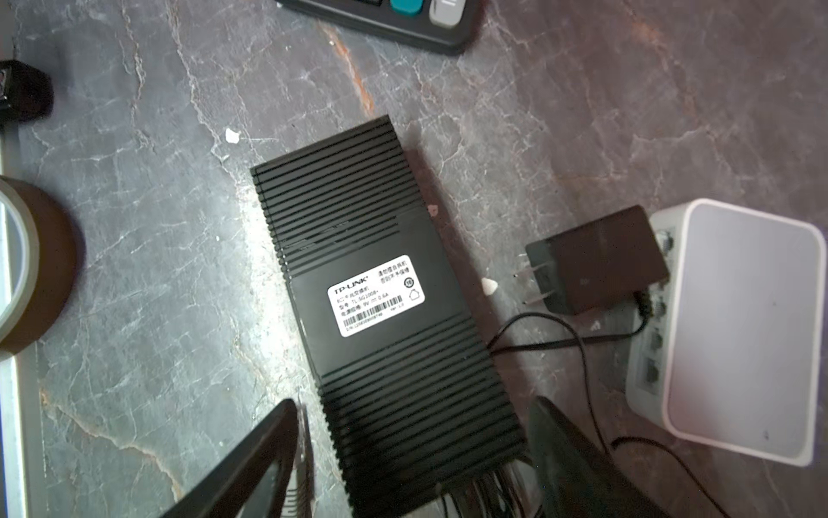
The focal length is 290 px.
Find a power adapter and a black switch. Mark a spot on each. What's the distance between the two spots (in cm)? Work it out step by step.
Power adapter: at (596, 260), depth ~ 13.1 cm
Black switch: at (381, 292), depth ~ 12.0 cm
Difference across the image ~ 9.7 cm
Depth difference = 13.1 - 12.0 = 1.1 cm
Distance = sqrt(difference across the image**2 + depth difference**2) = sqrt(9.7**2 + 1.1**2) = 9.8 cm
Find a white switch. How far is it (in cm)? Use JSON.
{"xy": [739, 327], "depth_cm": 13.3}
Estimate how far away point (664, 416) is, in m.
0.129
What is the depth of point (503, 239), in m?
0.157
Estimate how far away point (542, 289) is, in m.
0.151
